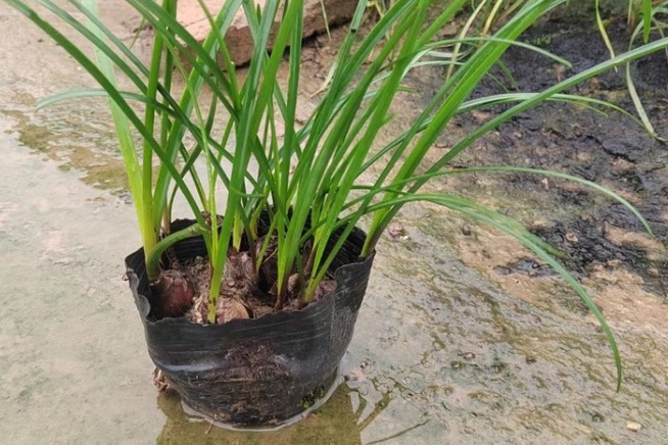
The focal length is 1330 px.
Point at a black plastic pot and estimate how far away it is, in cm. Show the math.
Position in the image: (254, 347)
Edges: (152, 360), (352, 334)
Apparent span = √((352 - 152)² + (360 - 334)²) = 202 px
True span ≈ 12.4 cm
Distance from the camera = focal length · true span / apparent span = 1330 · 12.4 / 202 = 81.6 cm
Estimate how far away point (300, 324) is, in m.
0.806
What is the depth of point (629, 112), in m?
1.110
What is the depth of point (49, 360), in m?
0.874
